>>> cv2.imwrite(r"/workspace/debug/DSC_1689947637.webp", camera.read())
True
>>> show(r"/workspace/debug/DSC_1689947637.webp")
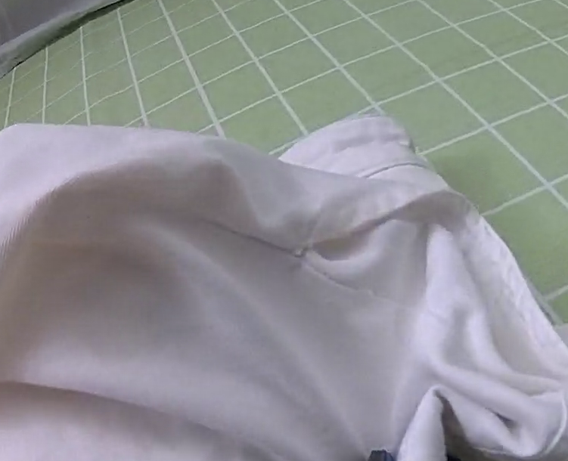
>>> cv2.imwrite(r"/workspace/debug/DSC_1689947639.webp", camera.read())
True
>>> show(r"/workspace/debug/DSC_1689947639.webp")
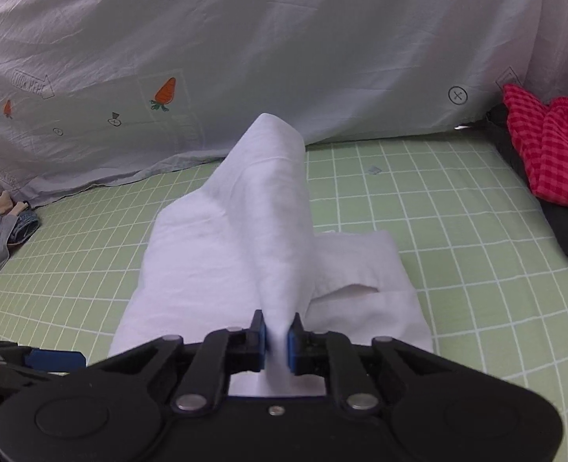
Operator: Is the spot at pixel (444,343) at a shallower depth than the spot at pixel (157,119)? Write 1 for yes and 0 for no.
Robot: 1
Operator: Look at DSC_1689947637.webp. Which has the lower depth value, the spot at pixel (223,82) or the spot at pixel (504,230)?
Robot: Going with the spot at pixel (504,230).
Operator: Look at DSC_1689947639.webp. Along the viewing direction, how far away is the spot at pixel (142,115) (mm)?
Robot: Looks like 437 mm.
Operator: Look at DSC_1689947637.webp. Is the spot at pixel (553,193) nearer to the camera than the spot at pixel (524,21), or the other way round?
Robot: The spot at pixel (553,193), by the look of it.
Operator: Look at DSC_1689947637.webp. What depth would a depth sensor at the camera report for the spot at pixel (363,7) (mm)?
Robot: Its depth is about 365 mm.
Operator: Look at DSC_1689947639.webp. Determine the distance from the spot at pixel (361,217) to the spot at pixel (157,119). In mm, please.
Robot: 368 mm
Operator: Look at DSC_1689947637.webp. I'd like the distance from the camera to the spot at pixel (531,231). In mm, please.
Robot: Estimated at 215 mm.
